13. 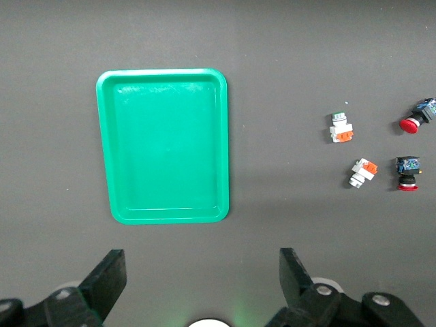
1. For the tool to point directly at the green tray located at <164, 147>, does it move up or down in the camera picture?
up
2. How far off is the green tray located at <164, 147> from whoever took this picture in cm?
58.5
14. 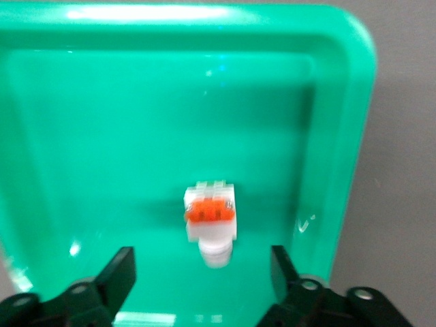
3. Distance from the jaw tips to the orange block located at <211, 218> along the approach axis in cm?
3.3
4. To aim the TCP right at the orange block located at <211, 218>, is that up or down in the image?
up
